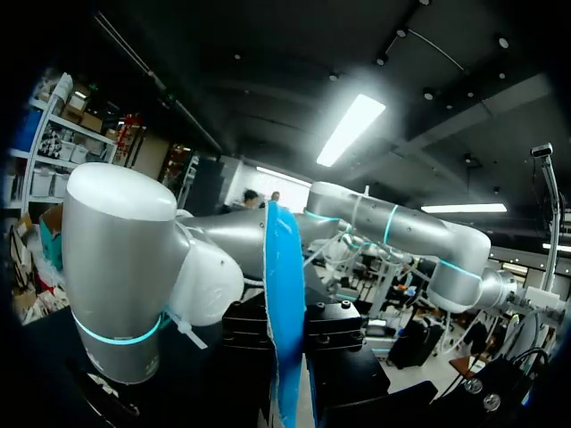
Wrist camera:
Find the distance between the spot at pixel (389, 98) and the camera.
169 centimeters
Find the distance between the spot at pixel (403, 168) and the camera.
293 centimeters
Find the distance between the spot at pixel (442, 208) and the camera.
299 centimeters
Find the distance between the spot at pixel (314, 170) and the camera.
454 centimeters
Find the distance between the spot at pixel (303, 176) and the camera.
453 centimeters
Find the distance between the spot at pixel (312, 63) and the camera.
169 centimeters
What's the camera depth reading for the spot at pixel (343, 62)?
150 centimeters
